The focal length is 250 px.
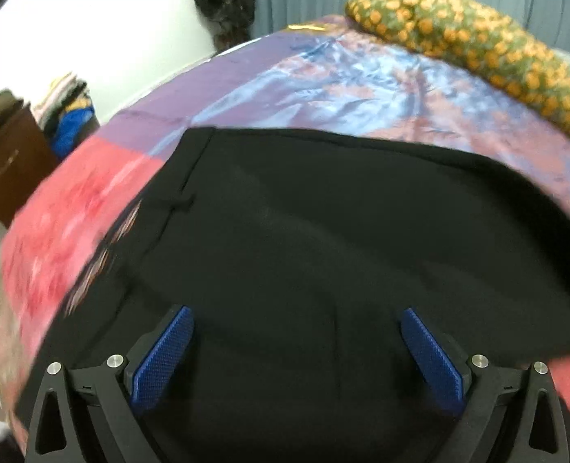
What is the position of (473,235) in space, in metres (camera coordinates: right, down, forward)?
(0.135, 0.003, 0.144)

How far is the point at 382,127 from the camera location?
9.96 inches

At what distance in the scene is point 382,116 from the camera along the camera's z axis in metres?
0.269

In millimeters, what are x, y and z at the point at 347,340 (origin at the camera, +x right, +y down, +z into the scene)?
(30, 52, 110)

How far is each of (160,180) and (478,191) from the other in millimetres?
278

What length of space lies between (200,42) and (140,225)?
2348 mm

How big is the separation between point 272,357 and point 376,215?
0.111 meters

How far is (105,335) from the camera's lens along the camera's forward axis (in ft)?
0.377

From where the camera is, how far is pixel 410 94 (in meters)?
0.317

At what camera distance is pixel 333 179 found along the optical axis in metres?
0.188

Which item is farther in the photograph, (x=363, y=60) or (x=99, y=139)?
(x=363, y=60)

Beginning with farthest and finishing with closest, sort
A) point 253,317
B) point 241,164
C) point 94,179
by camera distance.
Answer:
point 94,179
point 241,164
point 253,317

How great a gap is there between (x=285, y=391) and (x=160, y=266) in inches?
3.98

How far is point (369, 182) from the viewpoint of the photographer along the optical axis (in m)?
0.185

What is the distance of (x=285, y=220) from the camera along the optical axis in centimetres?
15.8

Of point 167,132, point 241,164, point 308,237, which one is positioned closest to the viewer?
point 308,237

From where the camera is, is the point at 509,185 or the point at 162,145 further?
the point at 162,145

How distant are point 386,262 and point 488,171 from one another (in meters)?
0.156

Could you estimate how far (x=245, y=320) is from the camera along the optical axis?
4.63 inches

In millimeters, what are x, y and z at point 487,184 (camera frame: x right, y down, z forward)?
(186, -44, 174)

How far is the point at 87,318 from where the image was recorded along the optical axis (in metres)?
0.120

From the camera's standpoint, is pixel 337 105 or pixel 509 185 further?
pixel 337 105

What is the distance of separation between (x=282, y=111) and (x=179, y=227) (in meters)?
0.193
